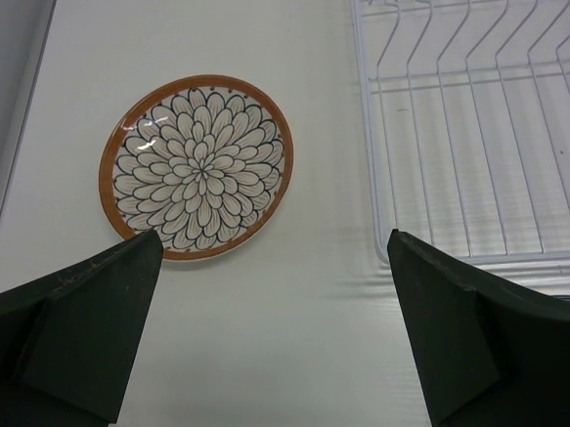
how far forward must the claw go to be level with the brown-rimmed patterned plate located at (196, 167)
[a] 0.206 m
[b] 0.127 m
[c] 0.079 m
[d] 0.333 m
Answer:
[a] 0.206 m
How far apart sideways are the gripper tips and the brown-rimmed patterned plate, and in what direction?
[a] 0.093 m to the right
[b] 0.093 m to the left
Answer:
[b] 0.093 m to the left
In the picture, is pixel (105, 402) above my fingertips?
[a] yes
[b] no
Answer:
[b] no
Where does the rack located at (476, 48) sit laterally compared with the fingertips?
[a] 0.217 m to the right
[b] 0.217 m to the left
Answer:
[a] 0.217 m to the right
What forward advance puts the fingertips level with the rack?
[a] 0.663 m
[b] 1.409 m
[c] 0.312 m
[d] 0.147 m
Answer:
[c] 0.312 m
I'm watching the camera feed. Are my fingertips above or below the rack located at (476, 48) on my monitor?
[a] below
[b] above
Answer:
[a] below
